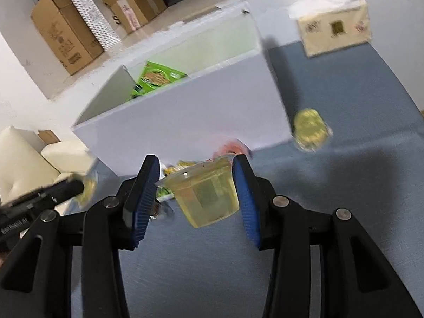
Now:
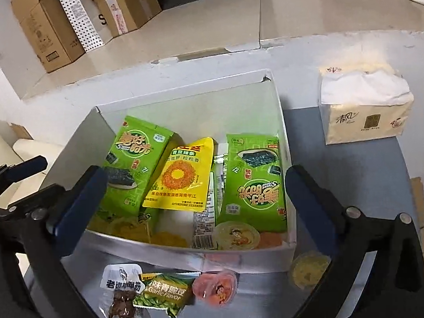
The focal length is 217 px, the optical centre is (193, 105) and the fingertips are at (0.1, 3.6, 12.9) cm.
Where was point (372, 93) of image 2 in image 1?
[327, 4]
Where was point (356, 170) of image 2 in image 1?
[336, 67]
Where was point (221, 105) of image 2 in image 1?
[217, 38]
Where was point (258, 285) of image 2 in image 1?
[270, 157]
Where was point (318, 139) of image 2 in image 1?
[301, 56]
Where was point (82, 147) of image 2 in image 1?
[112, 92]
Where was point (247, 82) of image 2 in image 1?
[232, 17]
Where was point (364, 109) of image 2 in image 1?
[323, 16]
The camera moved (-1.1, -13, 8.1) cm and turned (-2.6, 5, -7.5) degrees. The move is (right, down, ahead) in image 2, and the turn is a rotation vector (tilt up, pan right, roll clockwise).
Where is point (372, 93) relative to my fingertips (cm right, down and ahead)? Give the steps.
In image 1: (327, 4)
Lens distortion: too large to triangulate
Depth by eye ≈ 19.5 cm
Right of the camera ≈ 21.7 cm
Down from the camera ≈ -1.4 cm
Offset = (right, down, depth) − fingertips = (21.7, -1.4, 19.5) − (0.1, 3.6, 12.9) = (21.6, -5.0, 6.6) cm
Between the fingers? no
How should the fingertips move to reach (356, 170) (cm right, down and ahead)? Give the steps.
In image 1: (336, 67)
Lens distortion: too large to triangulate
Depth by eye ≈ 21.6 cm
Right of the camera ≈ 21.4 cm
Down from the camera ≈ 8.6 cm
Offset = (right, down, depth) − fingertips = (21.4, 8.6, 21.6) − (0.1, 3.6, 12.9) = (21.3, 5.0, 8.7) cm
Between the fingers? no
